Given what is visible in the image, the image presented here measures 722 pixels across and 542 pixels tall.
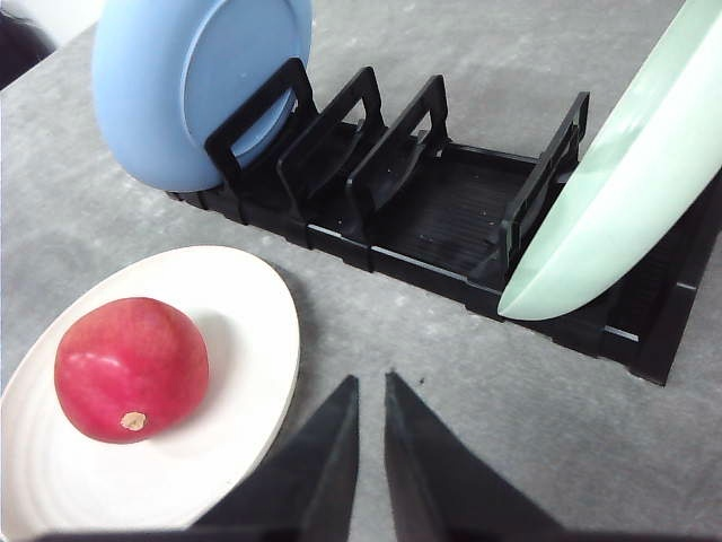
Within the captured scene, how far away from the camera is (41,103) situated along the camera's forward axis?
0.665m

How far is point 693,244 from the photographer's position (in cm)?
20.3

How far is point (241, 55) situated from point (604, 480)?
0.324m

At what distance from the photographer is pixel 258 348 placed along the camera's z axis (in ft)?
1.072

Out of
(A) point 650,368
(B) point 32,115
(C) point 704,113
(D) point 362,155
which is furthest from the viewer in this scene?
(B) point 32,115

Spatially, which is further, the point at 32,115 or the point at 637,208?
the point at 32,115

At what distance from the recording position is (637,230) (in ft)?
0.509

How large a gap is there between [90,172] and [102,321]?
0.318 m

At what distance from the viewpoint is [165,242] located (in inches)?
16.56

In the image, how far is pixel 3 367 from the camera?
381mm

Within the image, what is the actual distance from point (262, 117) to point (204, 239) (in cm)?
10.6

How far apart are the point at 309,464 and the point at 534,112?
0.375 m

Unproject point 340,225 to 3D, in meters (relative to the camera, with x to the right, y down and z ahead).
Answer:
(-0.021, -0.031, 0.351)

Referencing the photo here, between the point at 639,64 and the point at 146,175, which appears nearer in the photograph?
the point at 146,175

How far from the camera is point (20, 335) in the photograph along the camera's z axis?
15.62 inches

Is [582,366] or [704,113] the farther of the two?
[582,366]

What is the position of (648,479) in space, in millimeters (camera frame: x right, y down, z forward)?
(122, 93, 226)

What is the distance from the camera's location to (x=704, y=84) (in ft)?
0.426

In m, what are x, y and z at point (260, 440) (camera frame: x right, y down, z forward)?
(-0.060, 0.092, 0.276)

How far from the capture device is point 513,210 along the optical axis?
245 millimetres

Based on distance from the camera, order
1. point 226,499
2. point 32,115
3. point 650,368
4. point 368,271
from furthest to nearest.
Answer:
point 32,115, point 368,271, point 650,368, point 226,499

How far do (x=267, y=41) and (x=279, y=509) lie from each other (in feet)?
1.150

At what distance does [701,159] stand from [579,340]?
0.139m
